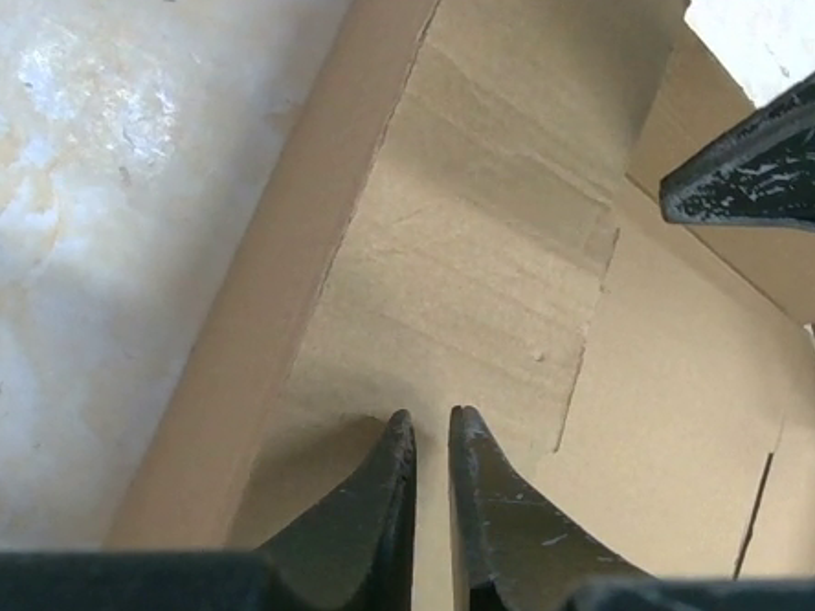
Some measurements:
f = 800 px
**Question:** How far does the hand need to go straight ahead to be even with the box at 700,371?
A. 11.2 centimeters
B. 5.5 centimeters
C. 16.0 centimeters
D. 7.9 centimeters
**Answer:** A.

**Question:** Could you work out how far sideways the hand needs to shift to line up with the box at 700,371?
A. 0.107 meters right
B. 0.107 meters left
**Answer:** A.

